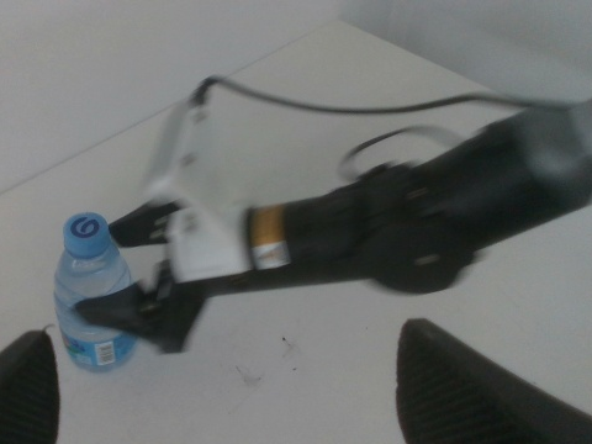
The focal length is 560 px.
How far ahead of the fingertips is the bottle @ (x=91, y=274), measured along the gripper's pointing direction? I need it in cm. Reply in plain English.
The approach depth from the fingertips to the bottle @ (x=91, y=274) is about 25.7cm.
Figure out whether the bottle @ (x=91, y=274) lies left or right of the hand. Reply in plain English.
To line up with the bottle @ (x=91, y=274), the gripper must shift left.
